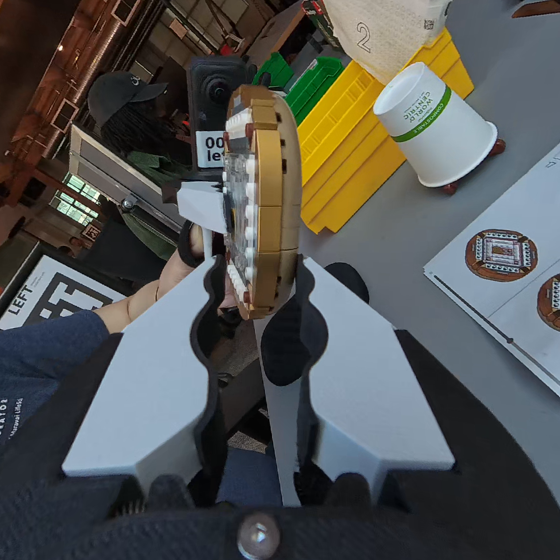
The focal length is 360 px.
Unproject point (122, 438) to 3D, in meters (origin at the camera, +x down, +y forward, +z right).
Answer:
(0.030, 0.066, -0.030)

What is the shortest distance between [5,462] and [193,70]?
0.266m

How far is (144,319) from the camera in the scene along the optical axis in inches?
3.80

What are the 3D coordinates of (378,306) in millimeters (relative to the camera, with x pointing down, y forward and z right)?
(31, 421, 114)

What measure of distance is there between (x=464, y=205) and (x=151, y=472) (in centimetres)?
42.2

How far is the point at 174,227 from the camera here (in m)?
0.865

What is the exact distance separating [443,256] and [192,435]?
37.4cm

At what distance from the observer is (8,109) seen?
4390 millimetres

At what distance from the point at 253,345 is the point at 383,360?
1.840 m

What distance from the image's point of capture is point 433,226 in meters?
0.421

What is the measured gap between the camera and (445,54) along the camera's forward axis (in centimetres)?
46.1

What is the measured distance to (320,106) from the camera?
65.6cm

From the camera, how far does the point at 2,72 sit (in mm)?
4182

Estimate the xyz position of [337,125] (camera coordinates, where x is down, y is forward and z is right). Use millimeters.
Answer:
(-284, 671, 105)

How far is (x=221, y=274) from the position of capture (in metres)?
0.126

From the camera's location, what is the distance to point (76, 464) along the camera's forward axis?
0.061 m
